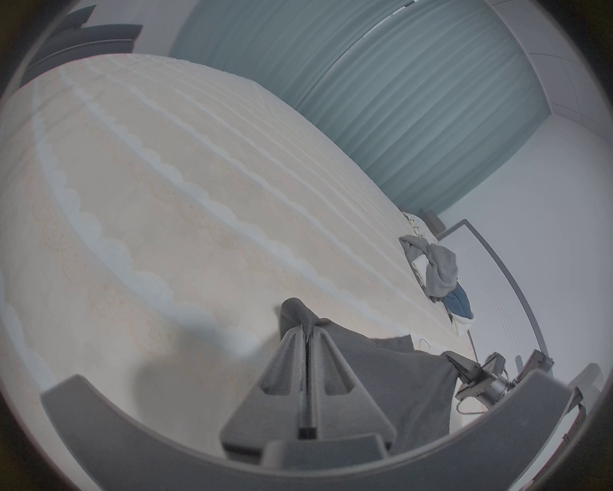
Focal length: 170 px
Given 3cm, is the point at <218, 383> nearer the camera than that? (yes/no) No
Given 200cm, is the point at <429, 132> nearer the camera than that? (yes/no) Yes
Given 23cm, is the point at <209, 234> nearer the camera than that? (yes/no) Yes
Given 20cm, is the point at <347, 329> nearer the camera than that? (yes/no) Yes
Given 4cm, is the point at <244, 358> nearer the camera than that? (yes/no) No
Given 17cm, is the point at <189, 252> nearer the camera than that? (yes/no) Yes
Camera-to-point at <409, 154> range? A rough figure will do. 117cm
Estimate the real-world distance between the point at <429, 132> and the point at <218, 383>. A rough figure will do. 175cm
